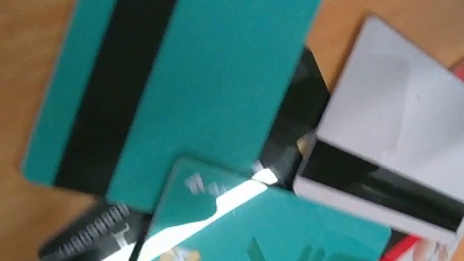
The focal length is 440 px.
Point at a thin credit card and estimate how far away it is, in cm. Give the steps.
Position in the image: (196, 7)
Edges: (76, 8), (287, 84)
Size in pixels = sqrt((287 - 76)^2 + (84 - 8)^2) = 224 px
Actual size ≈ 5.3 cm
Distance = focal length * actual size / size in pixels = 440 * 5.3 / 224 = 10.4 cm
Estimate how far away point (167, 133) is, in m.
0.10
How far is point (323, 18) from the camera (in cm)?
11.5
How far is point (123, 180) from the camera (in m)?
0.10
